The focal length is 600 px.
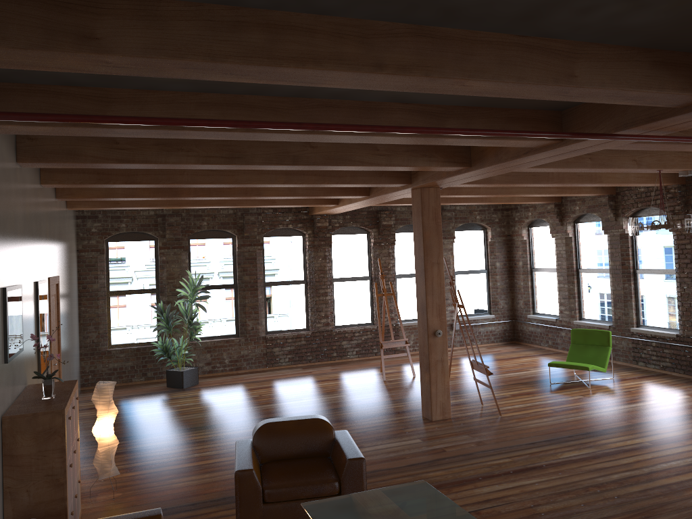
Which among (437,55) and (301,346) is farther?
(301,346)

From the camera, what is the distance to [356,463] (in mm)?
4892

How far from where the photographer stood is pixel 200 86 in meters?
3.97

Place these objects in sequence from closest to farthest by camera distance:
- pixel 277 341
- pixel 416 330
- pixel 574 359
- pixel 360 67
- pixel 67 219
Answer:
pixel 360 67, pixel 67 219, pixel 574 359, pixel 277 341, pixel 416 330

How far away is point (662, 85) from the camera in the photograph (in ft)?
11.9

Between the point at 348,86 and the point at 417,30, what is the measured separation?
1.49ft

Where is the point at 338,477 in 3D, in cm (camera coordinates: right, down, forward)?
(-6, 204, 496)

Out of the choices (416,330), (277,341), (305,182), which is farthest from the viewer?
(416,330)

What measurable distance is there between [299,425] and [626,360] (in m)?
7.79

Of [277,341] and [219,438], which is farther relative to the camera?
[277,341]

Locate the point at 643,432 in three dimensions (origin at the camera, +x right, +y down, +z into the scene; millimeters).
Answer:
(3475, 2351, 7003)

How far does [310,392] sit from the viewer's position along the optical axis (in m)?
9.79

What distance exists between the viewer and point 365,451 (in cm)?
676

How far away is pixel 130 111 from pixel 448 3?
2.24 meters

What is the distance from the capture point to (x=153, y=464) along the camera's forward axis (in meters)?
6.64

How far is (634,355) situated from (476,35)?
935 centimetres

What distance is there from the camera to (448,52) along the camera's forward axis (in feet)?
10.2

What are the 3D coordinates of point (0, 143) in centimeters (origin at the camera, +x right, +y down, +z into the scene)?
(-255, -65, 441)

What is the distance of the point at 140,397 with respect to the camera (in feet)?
32.8

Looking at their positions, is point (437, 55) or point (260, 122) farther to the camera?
point (260, 122)

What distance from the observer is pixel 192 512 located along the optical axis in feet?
17.5

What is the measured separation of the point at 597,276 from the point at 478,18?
9.90 m

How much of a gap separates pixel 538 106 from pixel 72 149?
398 cm
